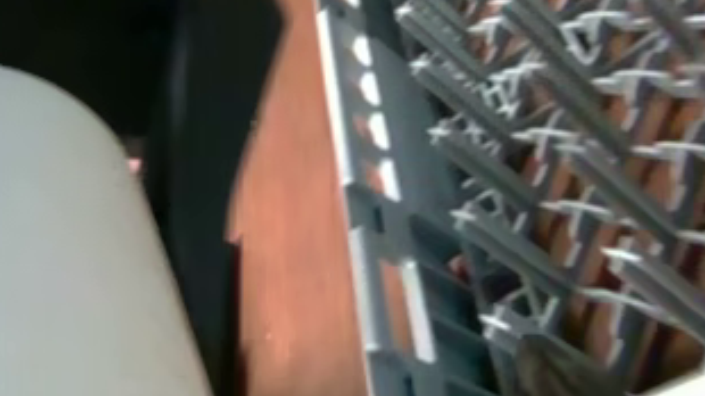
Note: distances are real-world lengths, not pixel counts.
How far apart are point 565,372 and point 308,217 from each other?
486 millimetres

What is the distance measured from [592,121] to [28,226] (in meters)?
0.335

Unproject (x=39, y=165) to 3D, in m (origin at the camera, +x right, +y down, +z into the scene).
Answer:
(-0.039, -0.004, 0.087)

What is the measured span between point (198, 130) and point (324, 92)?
0.522 metres

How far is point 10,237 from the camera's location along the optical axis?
0.237 ft

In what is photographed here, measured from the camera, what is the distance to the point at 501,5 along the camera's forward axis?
0.434 m

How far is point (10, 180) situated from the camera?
8.0cm

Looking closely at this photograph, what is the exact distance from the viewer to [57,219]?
80 millimetres

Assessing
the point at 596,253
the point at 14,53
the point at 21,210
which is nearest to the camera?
the point at 21,210

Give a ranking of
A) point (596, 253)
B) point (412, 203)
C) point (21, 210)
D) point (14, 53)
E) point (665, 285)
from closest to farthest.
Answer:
point (21, 210)
point (14, 53)
point (665, 285)
point (596, 253)
point (412, 203)

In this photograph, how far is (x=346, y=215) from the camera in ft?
1.217

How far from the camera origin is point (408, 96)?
47.6cm

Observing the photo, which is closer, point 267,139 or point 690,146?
point 690,146

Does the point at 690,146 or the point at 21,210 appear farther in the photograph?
the point at 690,146

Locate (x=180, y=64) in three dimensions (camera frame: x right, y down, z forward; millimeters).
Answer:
(-30, -23, 125)

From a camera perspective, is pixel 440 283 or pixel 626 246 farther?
pixel 440 283

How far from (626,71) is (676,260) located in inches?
3.91

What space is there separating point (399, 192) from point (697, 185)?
13.9 cm

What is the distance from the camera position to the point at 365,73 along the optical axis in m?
0.466

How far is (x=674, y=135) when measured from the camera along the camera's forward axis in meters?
0.368

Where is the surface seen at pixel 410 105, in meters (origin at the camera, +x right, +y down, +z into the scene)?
(0.035, -0.059, 0.469)

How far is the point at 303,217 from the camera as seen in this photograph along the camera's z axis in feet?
1.884

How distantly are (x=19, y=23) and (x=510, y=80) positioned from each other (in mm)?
358
